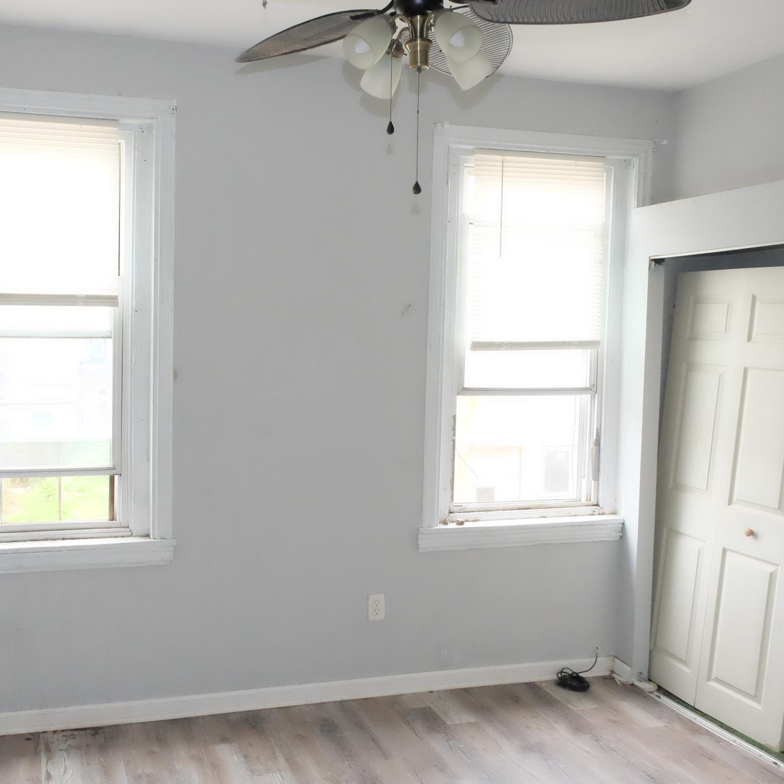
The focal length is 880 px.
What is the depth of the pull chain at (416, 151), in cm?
225.0
